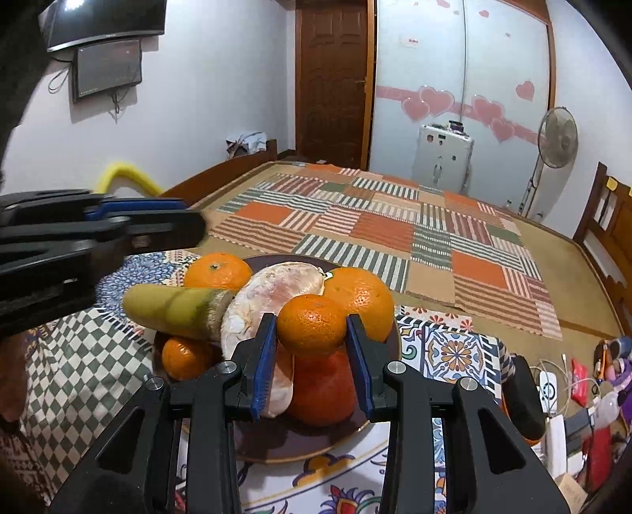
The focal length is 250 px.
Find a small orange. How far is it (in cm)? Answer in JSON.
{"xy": [312, 324], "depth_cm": 10.4}
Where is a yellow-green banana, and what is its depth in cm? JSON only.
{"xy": [174, 307], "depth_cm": 13.8}
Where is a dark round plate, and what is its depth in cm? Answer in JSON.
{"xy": [316, 447], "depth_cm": 10.9}
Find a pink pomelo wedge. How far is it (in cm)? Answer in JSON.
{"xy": [273, 301], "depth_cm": 14.0}
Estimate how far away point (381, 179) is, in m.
1.069
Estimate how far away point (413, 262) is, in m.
0.585
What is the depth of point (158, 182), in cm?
123.5
